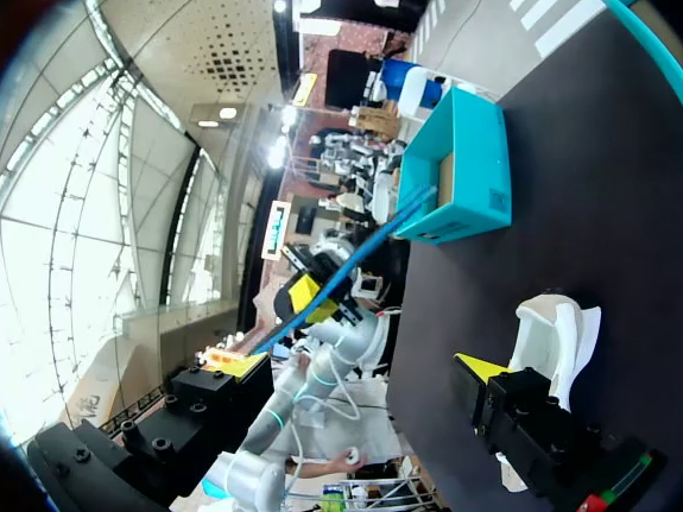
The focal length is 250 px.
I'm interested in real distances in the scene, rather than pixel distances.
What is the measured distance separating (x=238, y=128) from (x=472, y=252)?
6.767 m

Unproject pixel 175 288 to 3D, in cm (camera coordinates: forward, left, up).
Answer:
(516.1, 413.1, -73.0)

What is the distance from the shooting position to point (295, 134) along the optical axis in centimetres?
596.9

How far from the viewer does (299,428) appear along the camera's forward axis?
32.92 inches

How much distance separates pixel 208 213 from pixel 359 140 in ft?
14.698

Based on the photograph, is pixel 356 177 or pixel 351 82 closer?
pixel 356 177

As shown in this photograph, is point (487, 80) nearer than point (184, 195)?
Yes

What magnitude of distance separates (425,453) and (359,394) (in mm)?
525

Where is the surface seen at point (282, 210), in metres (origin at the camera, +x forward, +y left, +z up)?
(6.839, 1.678, 1.271)

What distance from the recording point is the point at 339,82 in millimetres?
5252

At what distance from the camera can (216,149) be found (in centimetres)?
561.1

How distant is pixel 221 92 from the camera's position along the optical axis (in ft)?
15.671

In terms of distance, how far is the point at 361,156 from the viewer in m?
4.531

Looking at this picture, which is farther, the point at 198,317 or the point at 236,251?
the point at 236,251

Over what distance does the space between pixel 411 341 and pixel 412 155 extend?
635mm

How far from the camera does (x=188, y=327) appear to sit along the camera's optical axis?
17.694 feet

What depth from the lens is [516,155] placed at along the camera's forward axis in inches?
15.30
